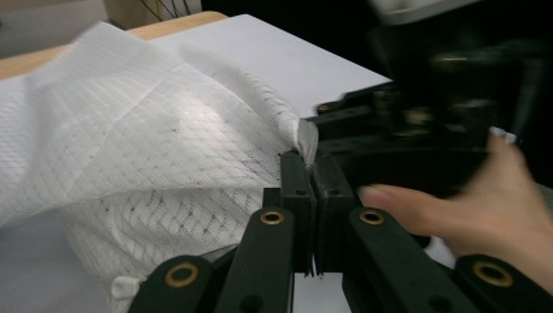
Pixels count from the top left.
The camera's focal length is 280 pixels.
Looking through the camera, the point at <291, 137> is about 12.1 cm away.
Seen from the camera, the point at <371, 115> lies further off than the point at <168, 219> by about 3.4 cm.
Checking the point at <386, 174> against the point at <313, 114>, the one with less depth is the point at <386, 174>.
